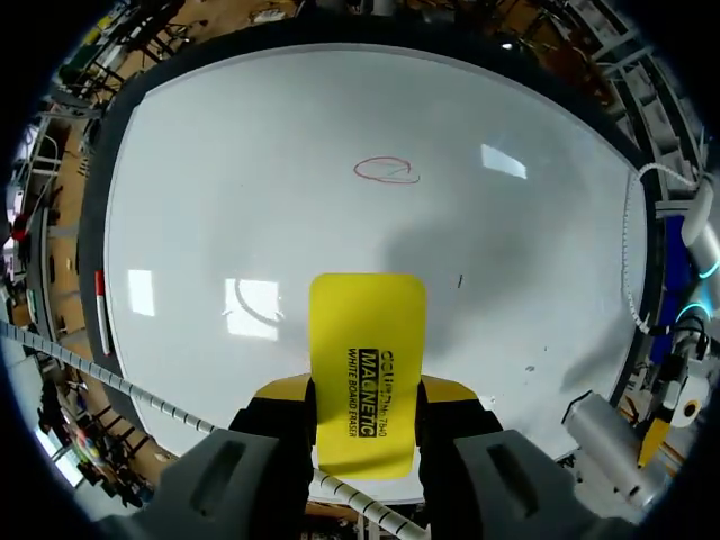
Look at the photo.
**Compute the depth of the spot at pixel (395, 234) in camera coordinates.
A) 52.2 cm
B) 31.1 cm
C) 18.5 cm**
C)

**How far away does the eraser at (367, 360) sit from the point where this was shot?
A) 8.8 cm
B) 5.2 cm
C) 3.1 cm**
A)

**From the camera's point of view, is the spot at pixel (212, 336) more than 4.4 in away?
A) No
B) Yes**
B)

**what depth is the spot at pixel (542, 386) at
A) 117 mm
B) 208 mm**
B)

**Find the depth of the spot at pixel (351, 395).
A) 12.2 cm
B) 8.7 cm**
B)

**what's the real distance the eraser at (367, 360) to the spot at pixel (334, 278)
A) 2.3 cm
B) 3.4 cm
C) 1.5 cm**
B)

